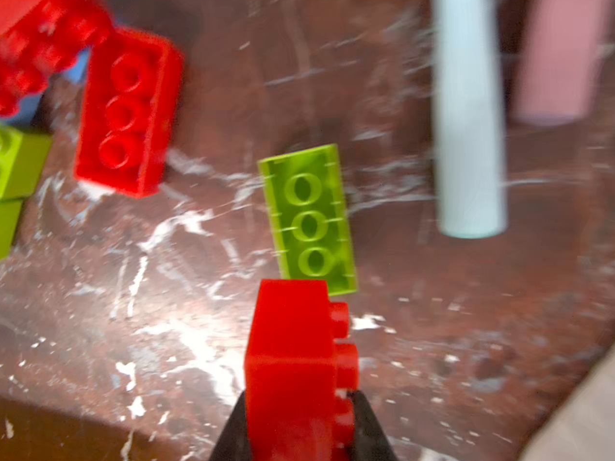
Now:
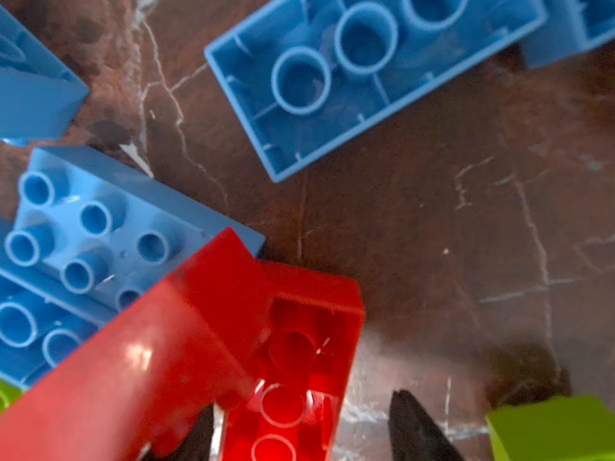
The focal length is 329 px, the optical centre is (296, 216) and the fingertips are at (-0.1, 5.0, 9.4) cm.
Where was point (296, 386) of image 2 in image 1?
[133, 101]
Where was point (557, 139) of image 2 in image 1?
out of view
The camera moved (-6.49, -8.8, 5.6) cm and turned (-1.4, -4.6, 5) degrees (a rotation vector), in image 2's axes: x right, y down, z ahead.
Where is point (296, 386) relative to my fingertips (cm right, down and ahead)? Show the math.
In image 1: (133, 101)
Lens distortion: small
Corrected for the turn = (133, 101) rotated by (1.4, 4.6, -5) degrees = (154, 109)
Disparity in y = 109 - 386 = -277 px
Pixels from centre = 109 - 216 = -107 px
Depth = (focal length * move down - pixels from centre * move ahead) / disparity = (329 * (-8.8) - (-107) * 5.6) / (-277) = (-2895.2 - (-599.2)) / (-277) = -2296 / (-277) = 8.3 cm
Right of the camera ~ 0.0 cm
Down from the camera ~ 4.0 cm
Offset = (right, down, depth) - fingertips = (0.0, 4.0, 8.3) - (-0.1, 5.0, 9.4) = (0.1, -1.0, -1.1) cm
Between the fingers? maybe
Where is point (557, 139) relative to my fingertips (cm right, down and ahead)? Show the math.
In image 1: out of view, so can't triangulate
Depth ~ 9.1 cm
Right of the camera = (x - centre x) * depth / focal length = (557 - 296) * 9.1 / 329 = 7.2 cm
Down from the camera = (y - centre y) * depth / focal length = (139 - 216) * 9.1 / 329 = -2.1 cm
Offset = (right, down, depth) - fingertips = (7.2, -2.1, 9.1) - (-0.1, 5.0, 9.4) = (7.3, -7.1, -0.3) cm
Between the fingers? no
